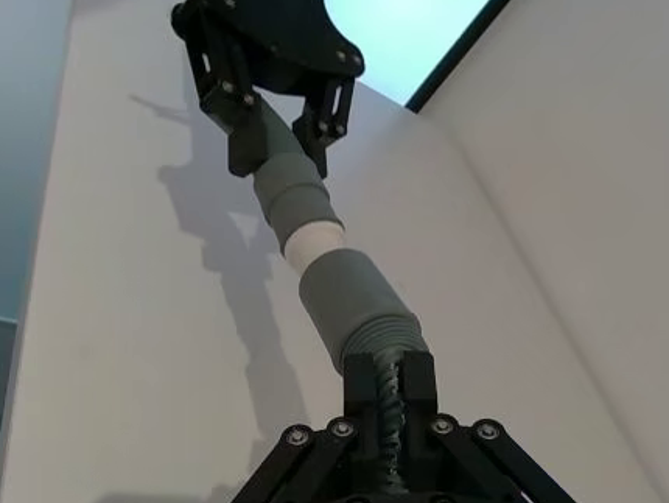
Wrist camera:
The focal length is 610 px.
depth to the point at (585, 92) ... 80.1 cm
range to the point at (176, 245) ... 40.1 cm
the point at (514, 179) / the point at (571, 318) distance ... 23.7 cm
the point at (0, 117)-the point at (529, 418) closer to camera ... the point at (529, 418)
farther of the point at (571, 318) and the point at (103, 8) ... the point at (571, 318)
